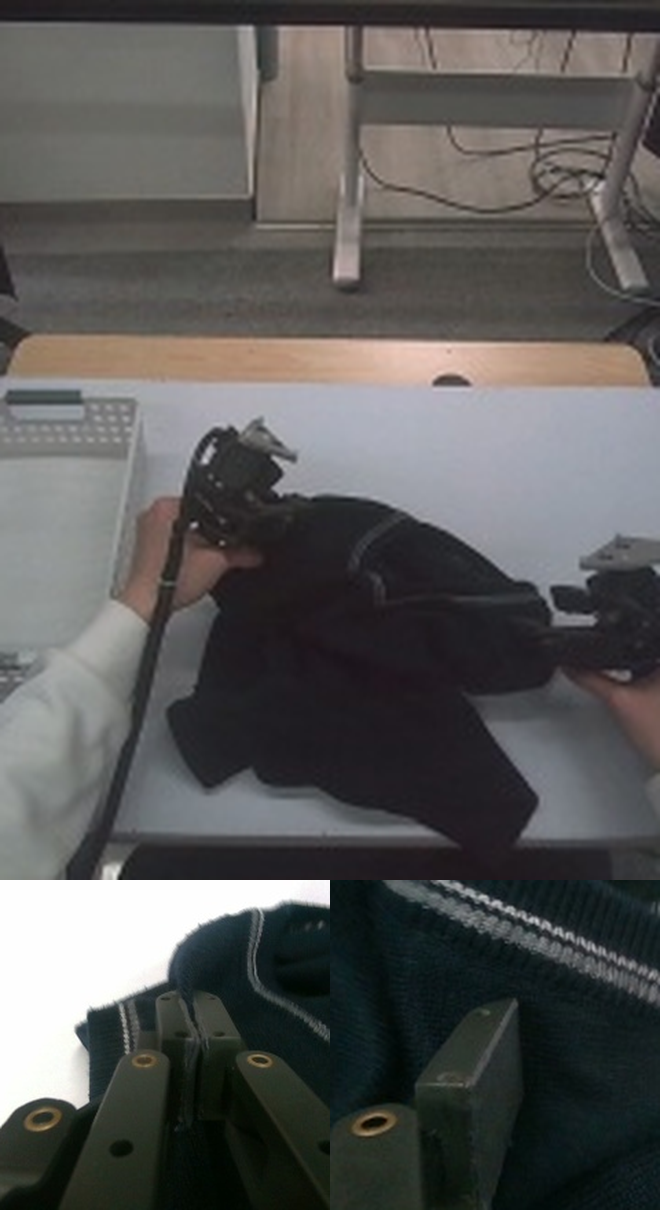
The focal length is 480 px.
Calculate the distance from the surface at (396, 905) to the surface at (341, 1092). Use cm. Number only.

4.9

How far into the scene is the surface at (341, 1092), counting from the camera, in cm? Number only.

12.7

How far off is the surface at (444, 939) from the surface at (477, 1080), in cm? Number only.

3.8

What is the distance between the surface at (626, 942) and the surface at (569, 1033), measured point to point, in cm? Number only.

2.3

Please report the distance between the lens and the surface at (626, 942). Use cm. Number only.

9.5

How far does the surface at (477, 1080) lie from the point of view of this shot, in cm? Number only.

7.5

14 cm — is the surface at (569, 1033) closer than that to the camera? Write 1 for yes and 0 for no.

1

